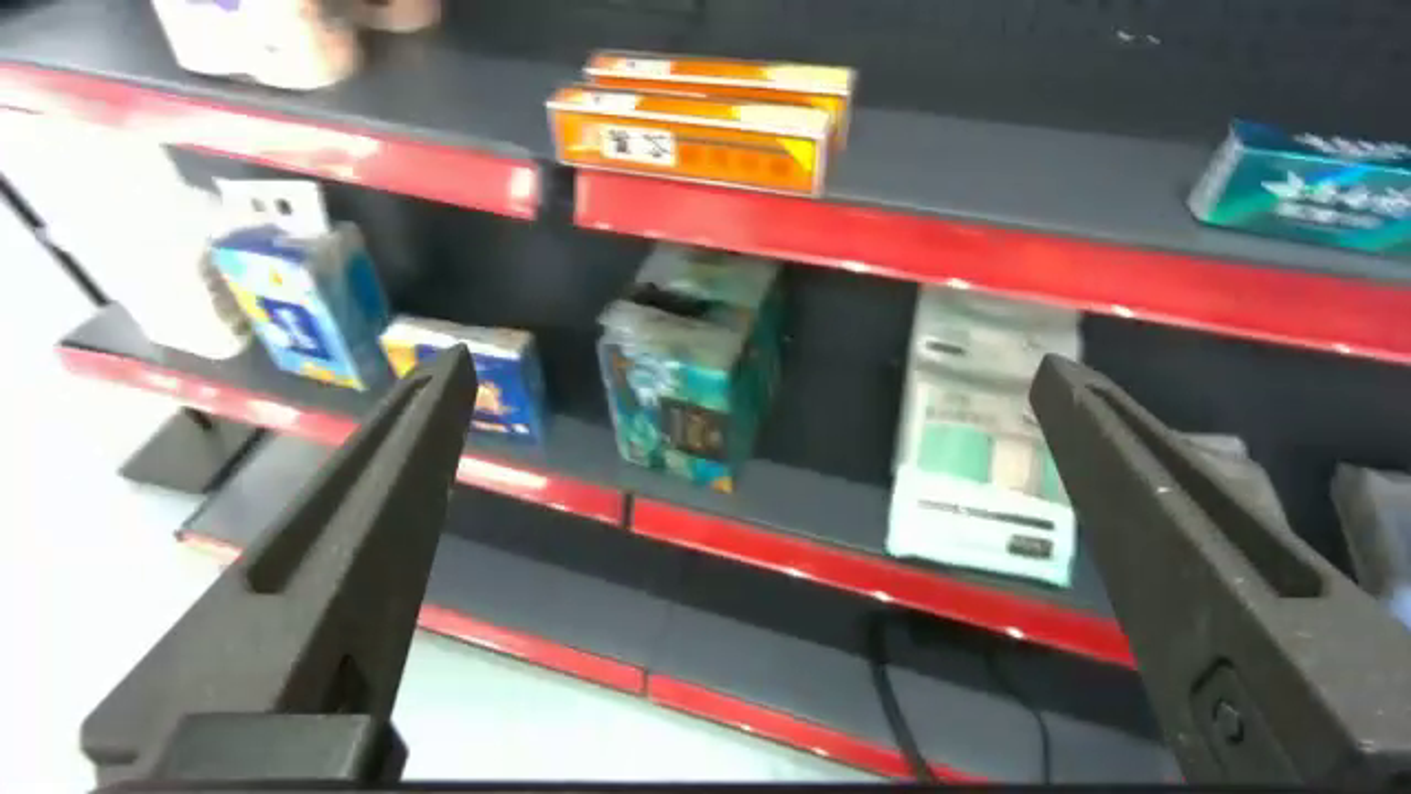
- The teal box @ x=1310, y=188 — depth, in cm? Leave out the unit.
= 40.8
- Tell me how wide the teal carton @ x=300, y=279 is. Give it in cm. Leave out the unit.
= 15.3
